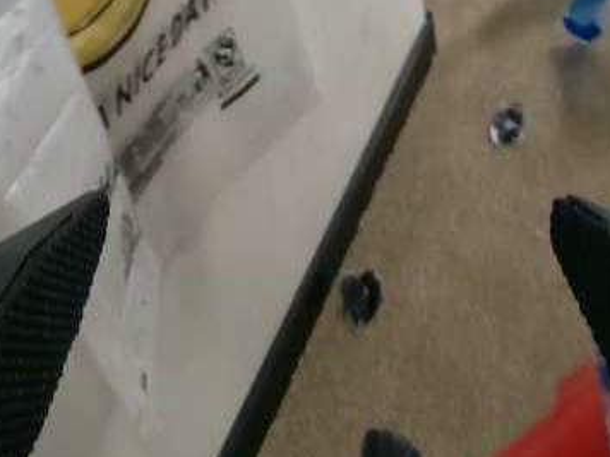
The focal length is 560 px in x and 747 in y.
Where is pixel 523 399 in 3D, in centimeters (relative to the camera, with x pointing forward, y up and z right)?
(54.6, -12.3, 21.0)

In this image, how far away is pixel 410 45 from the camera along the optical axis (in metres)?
0.81

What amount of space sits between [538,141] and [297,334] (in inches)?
14.35

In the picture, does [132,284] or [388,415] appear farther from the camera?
[388,415]

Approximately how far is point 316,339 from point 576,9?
0.49 m

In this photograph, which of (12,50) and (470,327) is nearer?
(12,50)

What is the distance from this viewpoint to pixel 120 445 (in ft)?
1.41

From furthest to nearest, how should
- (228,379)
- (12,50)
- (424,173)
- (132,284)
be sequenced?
(424,173)
(228,379)
(132,284)
(12,50)

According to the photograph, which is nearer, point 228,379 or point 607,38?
point 228,379

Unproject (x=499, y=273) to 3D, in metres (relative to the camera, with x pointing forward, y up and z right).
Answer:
(0.628, -0.037, 0.216)

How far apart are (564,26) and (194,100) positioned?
2.059 ft

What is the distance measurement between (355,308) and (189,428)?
231 millimetres

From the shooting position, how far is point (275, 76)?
0.46m

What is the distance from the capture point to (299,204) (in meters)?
0.60

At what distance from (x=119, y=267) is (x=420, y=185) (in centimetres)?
47.0

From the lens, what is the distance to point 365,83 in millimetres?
702

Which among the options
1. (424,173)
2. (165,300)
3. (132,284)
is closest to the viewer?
(132,284)

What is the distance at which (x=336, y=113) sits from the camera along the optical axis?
0.65 m

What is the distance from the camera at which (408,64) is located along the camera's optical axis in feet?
2.65

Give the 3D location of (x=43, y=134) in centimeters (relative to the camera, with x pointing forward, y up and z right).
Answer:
(27.2, 3.5, -13.0)

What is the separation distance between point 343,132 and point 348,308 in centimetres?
15.7

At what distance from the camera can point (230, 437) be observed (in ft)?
1.80

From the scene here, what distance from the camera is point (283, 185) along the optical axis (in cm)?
57.3
